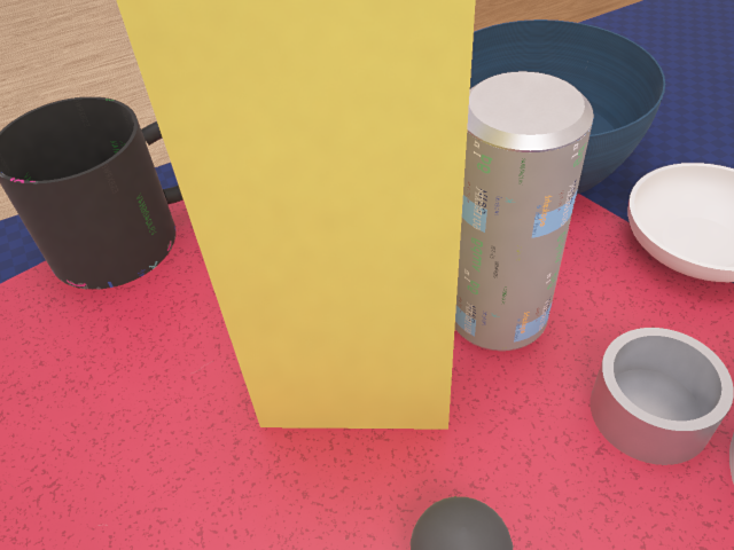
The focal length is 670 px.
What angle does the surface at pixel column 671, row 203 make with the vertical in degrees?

60

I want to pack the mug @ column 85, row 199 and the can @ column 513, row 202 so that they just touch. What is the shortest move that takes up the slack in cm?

16

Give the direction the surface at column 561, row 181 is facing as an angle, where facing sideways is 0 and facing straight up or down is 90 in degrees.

0

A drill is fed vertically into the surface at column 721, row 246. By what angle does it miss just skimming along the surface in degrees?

90

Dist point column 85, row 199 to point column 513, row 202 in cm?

22

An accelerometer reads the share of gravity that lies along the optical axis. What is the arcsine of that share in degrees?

47

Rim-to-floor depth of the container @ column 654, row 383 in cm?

3

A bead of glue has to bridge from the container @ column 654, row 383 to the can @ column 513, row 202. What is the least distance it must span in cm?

4

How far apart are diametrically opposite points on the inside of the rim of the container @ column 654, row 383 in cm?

5

